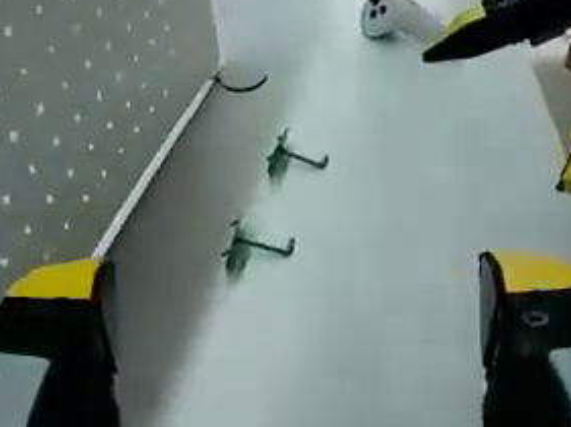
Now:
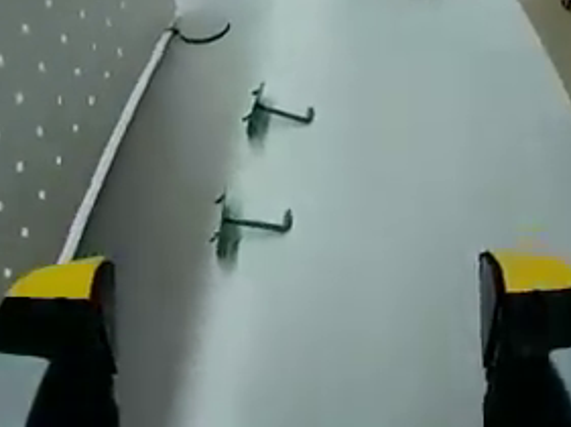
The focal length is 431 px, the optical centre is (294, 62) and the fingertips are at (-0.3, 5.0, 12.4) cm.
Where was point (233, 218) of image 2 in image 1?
[244, 239]
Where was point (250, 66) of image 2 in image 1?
[281, 112]
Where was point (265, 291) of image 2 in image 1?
[268, 306]
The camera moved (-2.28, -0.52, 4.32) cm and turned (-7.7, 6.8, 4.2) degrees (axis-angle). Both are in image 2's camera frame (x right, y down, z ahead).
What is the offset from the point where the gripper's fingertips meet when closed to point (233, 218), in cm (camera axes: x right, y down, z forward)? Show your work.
Match in image 1: (244, 239)
Lens distortion: too large to triangulate
Depth ≈ 23.7 cm
Right of the camera ≈ -3.5 cm
Down from the camera ≈ 9.1 cm
From the fingertips = (right, down, depth) - fingertips = (-3.5, 9.1, 23.7) - (-0.3, 5.0, 12.4) = (-3.2, 4.1, 11.3) cm
Would closing now pinch that exact spot? no
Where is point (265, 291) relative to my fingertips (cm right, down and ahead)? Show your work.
Match in image 1: (268, 306)
Lens distortion: too large to triangulate
Depth ≈ 21.1 cm
Right of the camera ≈ -1.6 cm
Down from the camera ≈ 12.5 cm
From the fingertips = (right, down, depth) - fingertips = (-1.6, 12.5, 21.1) - (-0.3, 5.0, 12.4) = (-1.3, 7.5, 8.7) cm
Would closing now pinch that exact spot? no
